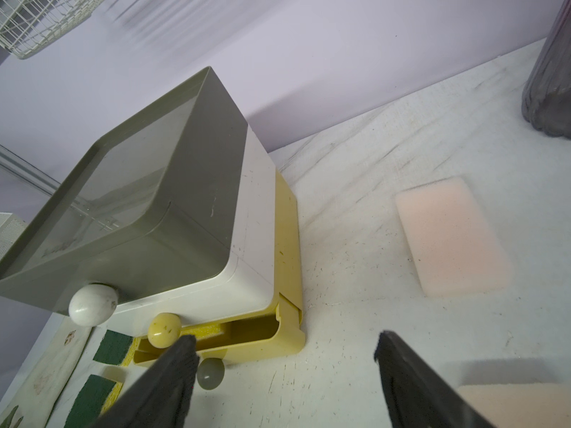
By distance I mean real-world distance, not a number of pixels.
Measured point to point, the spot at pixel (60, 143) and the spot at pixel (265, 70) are 21 in apart.
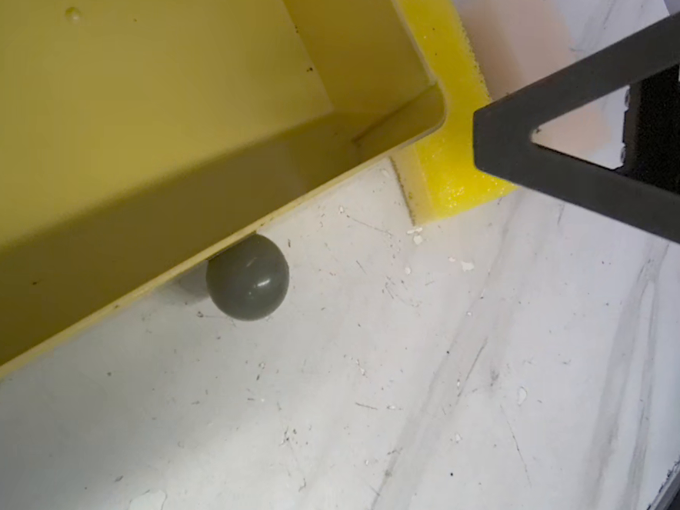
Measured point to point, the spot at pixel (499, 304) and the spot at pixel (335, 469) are 5 in apart.
